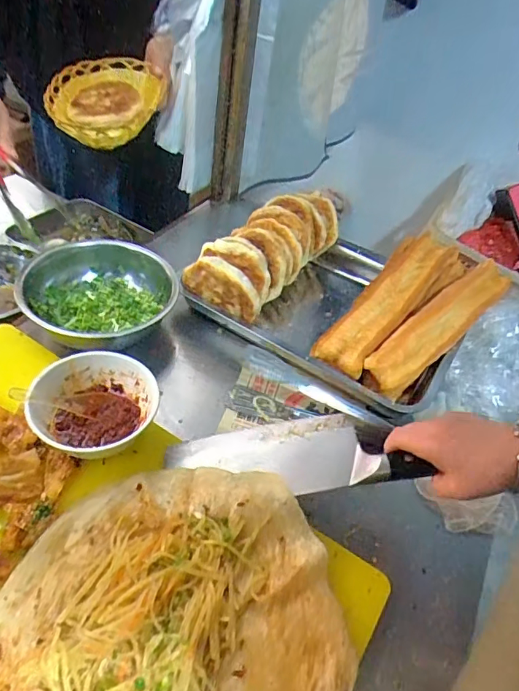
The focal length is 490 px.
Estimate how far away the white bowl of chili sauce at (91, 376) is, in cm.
51.3
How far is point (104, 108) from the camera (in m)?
0.737
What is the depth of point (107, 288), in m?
0.607
